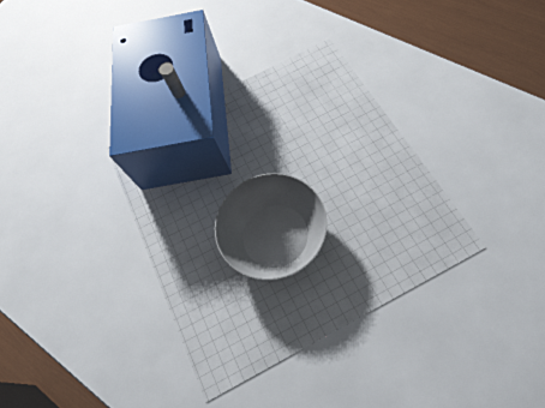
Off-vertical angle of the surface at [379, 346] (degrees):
90
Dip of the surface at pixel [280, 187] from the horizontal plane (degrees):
58
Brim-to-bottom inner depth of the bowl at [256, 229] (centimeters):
3.4
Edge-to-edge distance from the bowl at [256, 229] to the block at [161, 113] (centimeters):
3.7
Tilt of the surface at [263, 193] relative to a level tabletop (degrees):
53
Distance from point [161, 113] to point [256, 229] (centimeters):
15.2
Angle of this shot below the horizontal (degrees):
65
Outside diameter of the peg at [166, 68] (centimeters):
1.4
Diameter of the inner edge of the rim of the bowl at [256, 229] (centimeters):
10.8
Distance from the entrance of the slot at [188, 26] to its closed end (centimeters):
1.4
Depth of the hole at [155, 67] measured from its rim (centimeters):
2.6
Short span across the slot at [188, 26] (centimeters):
1.0
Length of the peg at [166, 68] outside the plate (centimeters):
3.8
